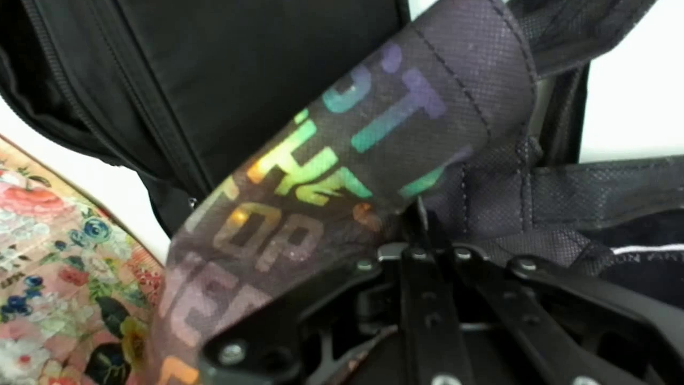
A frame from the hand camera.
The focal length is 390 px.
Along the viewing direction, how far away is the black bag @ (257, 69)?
about 14.0 centimetres
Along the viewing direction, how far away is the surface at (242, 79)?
about 14.1 centimetres
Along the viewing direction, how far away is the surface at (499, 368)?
about 8.4 centimetres
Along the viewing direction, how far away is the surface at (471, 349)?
about 8.8 centimetres
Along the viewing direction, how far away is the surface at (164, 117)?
about 14.4 centimetres
